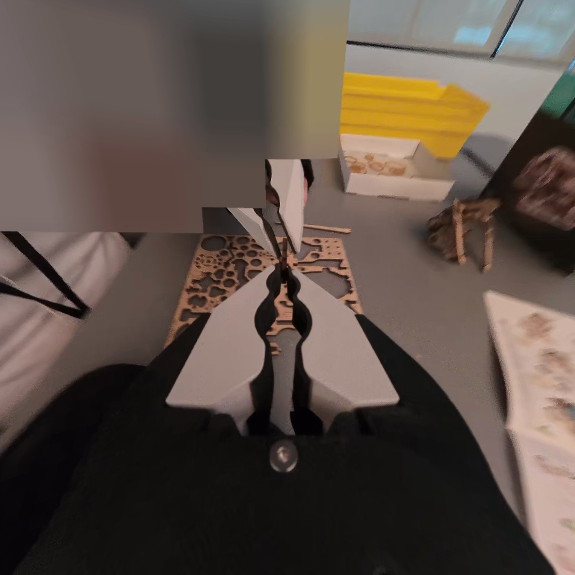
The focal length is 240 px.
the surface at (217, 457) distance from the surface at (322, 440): 2 centimeters
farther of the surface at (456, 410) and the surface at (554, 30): the surface at (554, 30)
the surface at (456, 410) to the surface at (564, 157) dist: 43 centimeters
